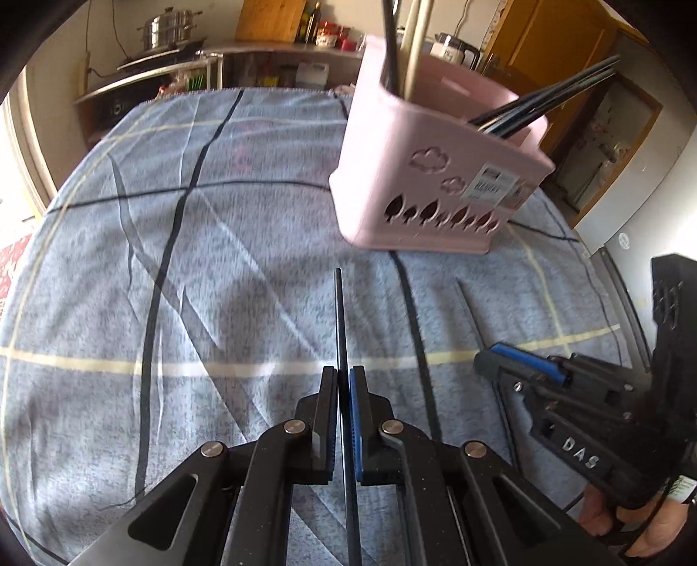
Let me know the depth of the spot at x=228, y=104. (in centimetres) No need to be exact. Approximately 28 cm
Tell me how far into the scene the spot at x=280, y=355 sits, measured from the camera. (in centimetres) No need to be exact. Approximately 14 cm
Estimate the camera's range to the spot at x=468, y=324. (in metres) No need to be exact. Approximately 0.18 m
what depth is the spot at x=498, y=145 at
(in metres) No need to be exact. Approximately 0.12 m
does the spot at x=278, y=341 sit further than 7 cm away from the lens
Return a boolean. True
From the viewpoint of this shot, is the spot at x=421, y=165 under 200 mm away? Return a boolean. True
